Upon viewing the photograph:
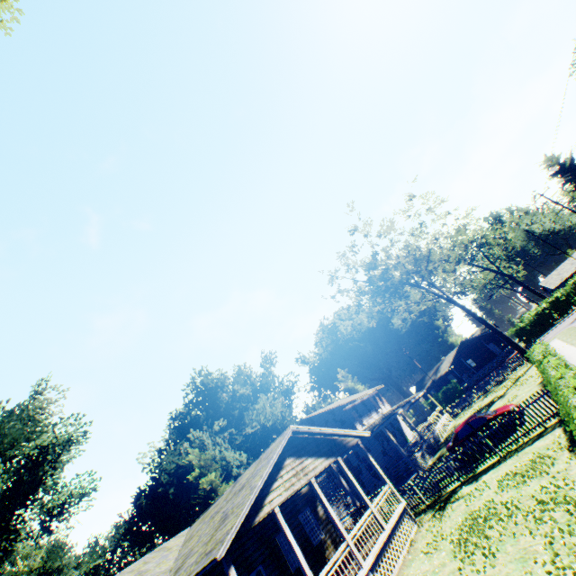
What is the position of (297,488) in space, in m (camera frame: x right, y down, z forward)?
(0.39, 8.35, 12.01)

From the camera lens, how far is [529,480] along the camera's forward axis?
10.4m

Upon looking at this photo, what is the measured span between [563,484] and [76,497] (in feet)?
137

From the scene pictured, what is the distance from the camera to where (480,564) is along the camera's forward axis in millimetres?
8445

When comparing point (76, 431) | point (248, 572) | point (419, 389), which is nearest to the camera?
point (248, 572)

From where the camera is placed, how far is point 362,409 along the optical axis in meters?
33.8

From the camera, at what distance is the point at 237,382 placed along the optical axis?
50.1m

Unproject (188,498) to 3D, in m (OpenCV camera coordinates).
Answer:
(-13.19, 27.86, 38.19)

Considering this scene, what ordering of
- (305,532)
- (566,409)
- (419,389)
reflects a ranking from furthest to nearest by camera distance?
(419,389) > (305,532) > (566,409)

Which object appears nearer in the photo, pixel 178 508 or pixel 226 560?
pixel 226 560

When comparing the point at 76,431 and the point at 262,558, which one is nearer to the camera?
the point at 262,558

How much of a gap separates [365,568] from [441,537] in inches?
128

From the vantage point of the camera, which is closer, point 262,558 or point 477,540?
point 477,540

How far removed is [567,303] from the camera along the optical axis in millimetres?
41688

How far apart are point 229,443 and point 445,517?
117ft

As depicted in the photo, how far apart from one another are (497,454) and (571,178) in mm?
78224

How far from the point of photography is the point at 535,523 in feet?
26.6

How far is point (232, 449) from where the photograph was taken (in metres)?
40.7

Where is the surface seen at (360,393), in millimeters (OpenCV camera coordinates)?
(9614, 14033, 38219)

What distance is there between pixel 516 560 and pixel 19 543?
101702 millimetres

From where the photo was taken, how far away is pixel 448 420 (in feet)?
117

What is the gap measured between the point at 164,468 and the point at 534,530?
4403 centimetres

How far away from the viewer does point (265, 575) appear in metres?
12.3
